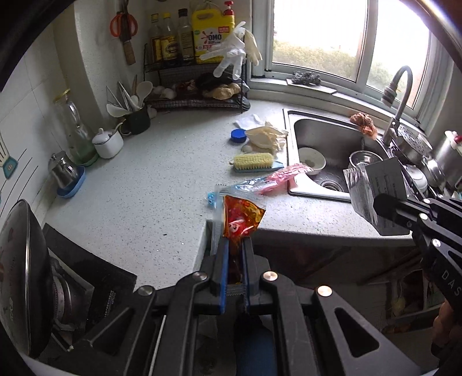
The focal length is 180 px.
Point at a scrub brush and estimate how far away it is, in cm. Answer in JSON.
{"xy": [257, 162], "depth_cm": 38.9}
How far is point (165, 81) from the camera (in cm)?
60.9
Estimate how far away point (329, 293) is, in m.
0.062
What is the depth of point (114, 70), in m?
0.392
